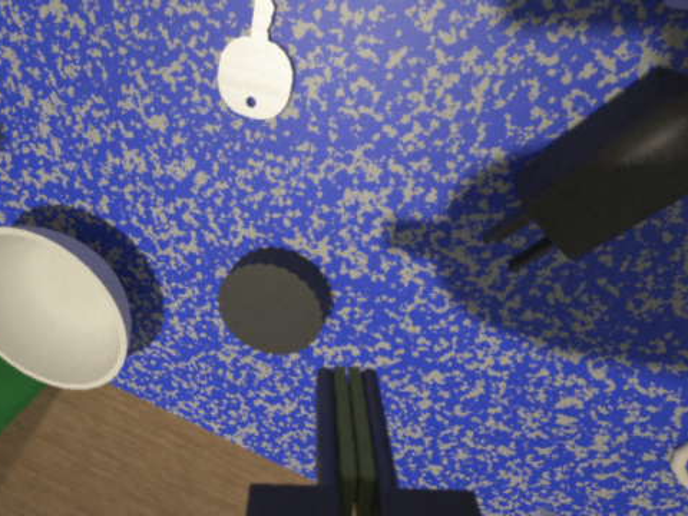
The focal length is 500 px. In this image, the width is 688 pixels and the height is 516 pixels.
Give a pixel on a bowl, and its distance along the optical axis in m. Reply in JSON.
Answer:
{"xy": [45, 304], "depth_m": 0.233}

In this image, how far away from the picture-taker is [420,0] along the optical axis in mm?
151

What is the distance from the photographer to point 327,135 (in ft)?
0.573

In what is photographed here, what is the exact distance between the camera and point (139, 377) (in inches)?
9.94

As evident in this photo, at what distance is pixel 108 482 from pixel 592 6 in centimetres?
189.8

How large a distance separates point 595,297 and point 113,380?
0.757 feet

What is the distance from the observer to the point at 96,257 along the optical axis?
0.653ft

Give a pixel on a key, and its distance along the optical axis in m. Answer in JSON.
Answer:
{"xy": [257, 69], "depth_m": 0.164}

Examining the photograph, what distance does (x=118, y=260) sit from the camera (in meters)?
0.218

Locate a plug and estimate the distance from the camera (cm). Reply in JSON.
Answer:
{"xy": [624, 166], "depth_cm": 13.1}

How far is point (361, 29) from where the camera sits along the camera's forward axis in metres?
0.157

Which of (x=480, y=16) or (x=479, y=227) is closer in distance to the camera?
(x=480, y=16)

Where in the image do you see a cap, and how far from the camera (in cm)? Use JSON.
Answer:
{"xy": [274, 301], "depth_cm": 19.5}

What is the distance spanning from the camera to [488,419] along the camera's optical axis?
0.223 metres

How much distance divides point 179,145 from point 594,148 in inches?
5.44

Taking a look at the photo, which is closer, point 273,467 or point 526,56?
point 526,56

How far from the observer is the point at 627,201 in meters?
0.135

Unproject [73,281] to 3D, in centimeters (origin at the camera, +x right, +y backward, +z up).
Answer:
(-12.7, -22.4, -1.1)

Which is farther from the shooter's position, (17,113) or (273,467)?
(273,467)

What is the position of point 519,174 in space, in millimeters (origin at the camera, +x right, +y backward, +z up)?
(54, -160, 26)

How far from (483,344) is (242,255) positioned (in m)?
0.104
